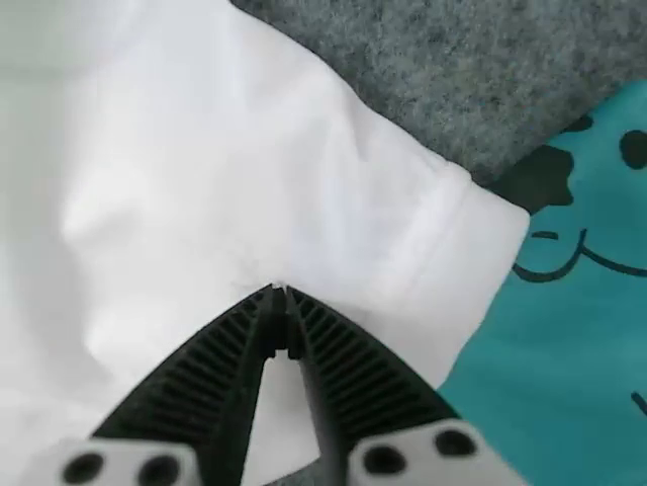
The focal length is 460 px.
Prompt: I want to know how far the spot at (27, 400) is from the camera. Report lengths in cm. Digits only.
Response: 14.2

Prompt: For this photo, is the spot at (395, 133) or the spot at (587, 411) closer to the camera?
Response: spot at (395, 133)

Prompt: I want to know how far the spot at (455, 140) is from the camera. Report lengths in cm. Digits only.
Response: 14.4

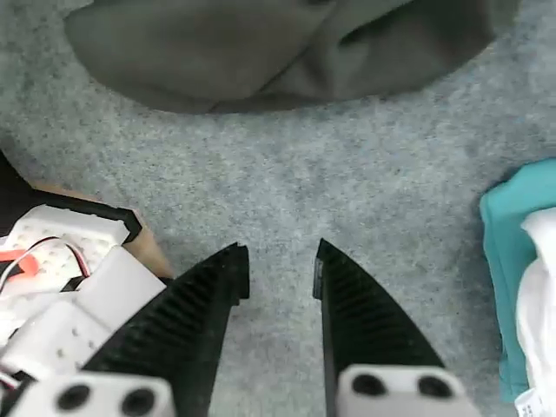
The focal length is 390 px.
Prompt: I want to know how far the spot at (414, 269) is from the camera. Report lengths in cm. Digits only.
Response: 22.7

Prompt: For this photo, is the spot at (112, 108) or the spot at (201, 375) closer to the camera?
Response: spot at (201, 375)

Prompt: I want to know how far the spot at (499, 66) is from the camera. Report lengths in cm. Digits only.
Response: 16.8

